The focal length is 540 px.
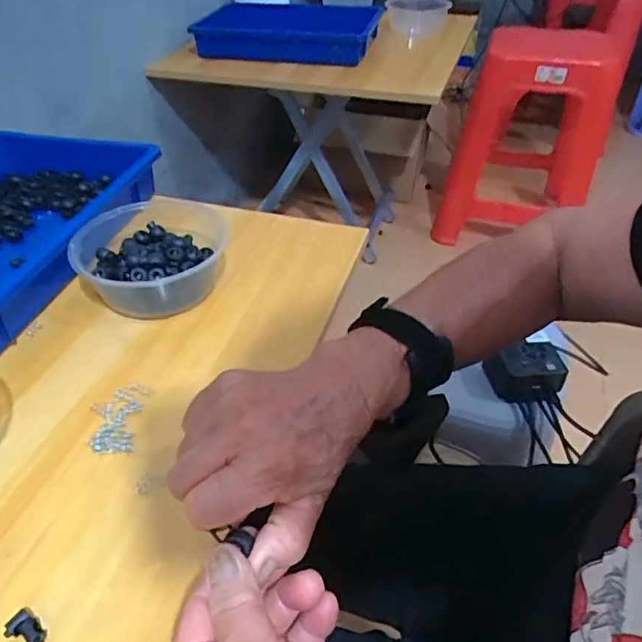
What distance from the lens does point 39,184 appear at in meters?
0.655

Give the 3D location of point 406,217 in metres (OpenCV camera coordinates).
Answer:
(0.241, -0.299, 1.599)

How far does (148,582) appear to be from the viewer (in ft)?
1.025

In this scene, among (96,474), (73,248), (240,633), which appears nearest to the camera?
(240,633)

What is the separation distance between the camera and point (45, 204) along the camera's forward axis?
628 mm

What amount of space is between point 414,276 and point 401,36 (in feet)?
2.092

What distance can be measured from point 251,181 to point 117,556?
4.237 ft

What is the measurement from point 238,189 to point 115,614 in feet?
4.304

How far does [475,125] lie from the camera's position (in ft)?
4.417

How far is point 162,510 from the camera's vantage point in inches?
13.60

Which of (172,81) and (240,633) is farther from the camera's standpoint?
(172,81)

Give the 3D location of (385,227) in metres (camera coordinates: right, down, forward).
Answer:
(0.178, -0.266, 1.562)

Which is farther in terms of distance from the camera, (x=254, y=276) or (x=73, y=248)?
(x=254, y=276)

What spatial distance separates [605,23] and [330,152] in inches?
35.68

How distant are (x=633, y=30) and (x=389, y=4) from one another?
82.5cm

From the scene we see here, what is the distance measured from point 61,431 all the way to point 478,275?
12.60 inches

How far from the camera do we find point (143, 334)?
0.475 metres

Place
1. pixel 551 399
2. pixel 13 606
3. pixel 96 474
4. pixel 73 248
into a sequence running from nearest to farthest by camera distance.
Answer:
1. pixel 13 606
2. pixel 96 474
3. pixel 73 248
4. pixel 551 399

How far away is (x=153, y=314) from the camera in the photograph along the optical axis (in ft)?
1.582

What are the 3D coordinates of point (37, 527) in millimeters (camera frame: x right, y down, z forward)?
(-182, 133, 330)

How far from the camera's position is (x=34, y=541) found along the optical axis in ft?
1.058

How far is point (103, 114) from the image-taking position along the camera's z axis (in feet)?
3.451
